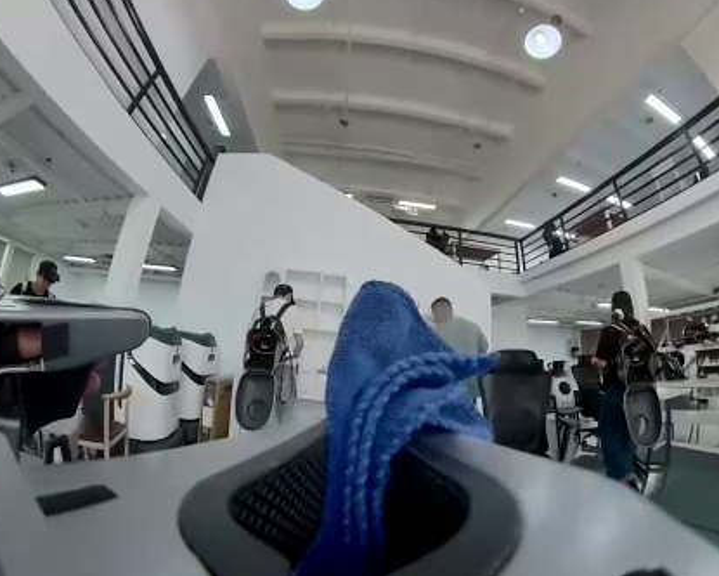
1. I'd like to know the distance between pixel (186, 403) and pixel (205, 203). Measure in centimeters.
258.0 centimeters.
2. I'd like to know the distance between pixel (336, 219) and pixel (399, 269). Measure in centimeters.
101.2 centimeters.
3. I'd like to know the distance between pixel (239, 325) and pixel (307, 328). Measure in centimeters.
77.0 centimeters.
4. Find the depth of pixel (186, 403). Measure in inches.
79.8 inches.
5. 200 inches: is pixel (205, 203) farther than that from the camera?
Nope.
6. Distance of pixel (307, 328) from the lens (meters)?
2.808 meters.
